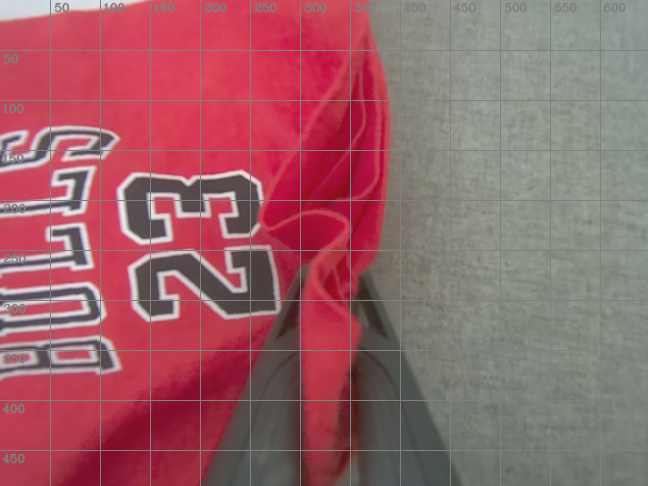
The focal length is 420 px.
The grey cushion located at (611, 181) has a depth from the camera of 10 centimetres.
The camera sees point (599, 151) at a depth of 10 centimetres.
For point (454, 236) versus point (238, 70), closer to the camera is point (454, 236).
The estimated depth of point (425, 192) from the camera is 10 centimetres.
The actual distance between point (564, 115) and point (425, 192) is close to 4 centimetres.
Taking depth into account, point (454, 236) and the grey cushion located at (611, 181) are 4 centimetres apart.
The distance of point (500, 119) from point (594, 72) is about 3 centimetres.
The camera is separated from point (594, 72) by 11 centimetres.
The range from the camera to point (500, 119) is 11 centimetres.
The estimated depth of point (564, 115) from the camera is 11 centimetres.
